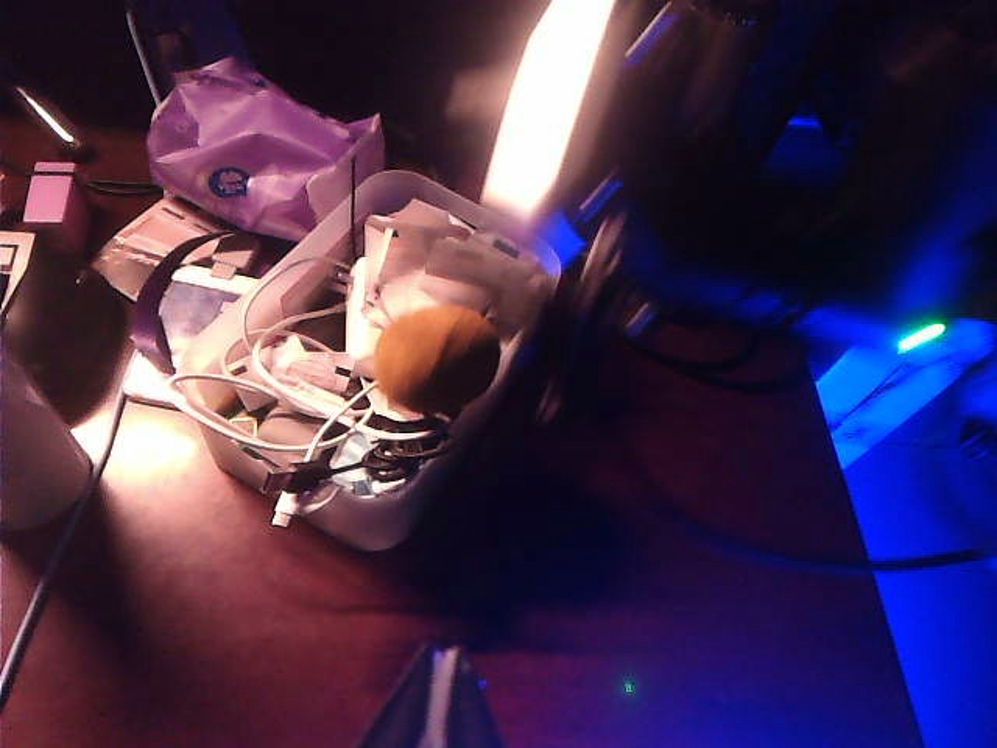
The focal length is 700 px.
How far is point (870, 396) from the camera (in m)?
0.687
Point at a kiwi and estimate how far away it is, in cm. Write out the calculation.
Position in the image: (438, 356)
Opposite edges: (379, 339), (491, 376)
Apparent span = √((491 - 379)² + (376 - 339)²) = 118 px
Physical span ≈ 6.4 cm
Distance = focal length × physical span / apparent span = 700 × 6.4 / 118 = 38.0 cm
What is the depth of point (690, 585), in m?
0.459
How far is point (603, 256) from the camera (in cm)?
27.6
